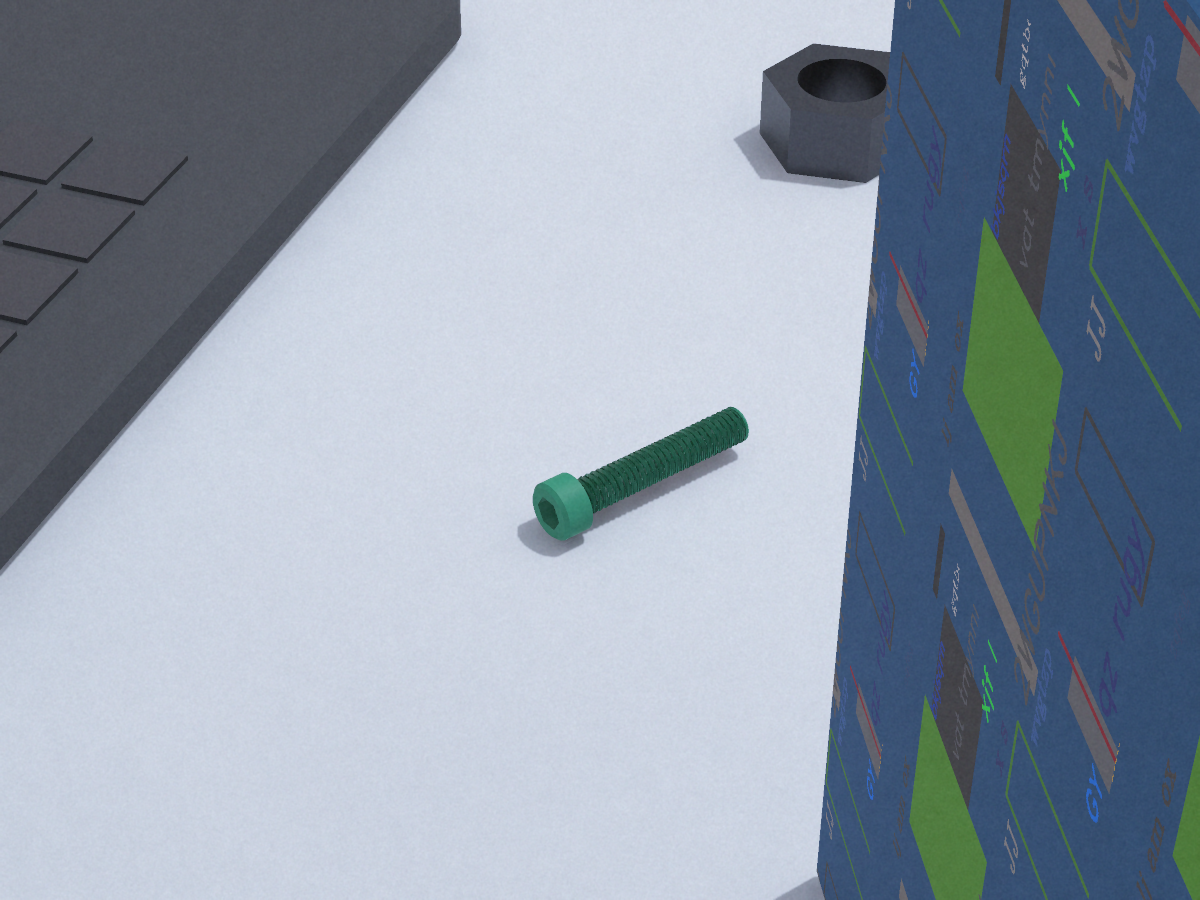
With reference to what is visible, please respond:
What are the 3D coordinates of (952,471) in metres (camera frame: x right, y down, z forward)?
(0.033, 0.002, 0.218)

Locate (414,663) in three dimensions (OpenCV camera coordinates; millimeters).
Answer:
(-26, 30, 330)

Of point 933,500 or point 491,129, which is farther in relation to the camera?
point 491,129

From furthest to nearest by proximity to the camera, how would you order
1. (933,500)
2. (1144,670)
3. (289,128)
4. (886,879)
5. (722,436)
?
(289,128) > (722,436) > (886,879) > (933,500) > (1144,670)

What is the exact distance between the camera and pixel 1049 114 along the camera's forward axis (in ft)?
0.59

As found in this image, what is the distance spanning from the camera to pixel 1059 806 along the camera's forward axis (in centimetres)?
19.4

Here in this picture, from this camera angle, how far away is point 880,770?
25.8cm

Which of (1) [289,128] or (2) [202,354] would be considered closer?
(2) [202,354]

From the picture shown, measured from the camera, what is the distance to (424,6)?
460mm

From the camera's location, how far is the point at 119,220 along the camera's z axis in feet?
1.30

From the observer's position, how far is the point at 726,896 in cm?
29.7

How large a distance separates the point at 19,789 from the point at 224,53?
180 mm

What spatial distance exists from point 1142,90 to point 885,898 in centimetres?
12.5

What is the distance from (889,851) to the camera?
257mm

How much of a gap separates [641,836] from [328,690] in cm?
5.1

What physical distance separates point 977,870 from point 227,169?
233 millimetres

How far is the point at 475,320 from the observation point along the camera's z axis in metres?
0.40

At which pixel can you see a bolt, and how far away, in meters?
[632, 473], 0.354 meters
